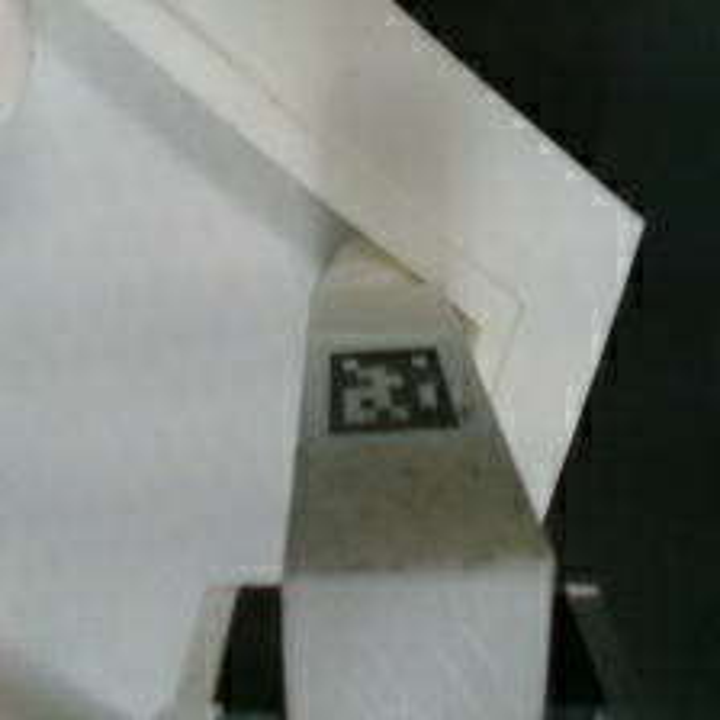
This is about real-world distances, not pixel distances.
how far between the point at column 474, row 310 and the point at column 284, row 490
Around 7.0 cm.
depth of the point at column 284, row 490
Around 15.6 cm.
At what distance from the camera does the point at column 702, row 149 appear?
Around 13.8 cm.
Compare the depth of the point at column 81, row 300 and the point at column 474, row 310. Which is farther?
The point at column 81, row 300.
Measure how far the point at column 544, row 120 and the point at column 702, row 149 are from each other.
Around 4.4 cm.
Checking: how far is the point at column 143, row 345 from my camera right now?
Around 14.7 cm.
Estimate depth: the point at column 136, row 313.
Around 14.5 cm.
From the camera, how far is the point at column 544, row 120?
Around 13.6 cm.
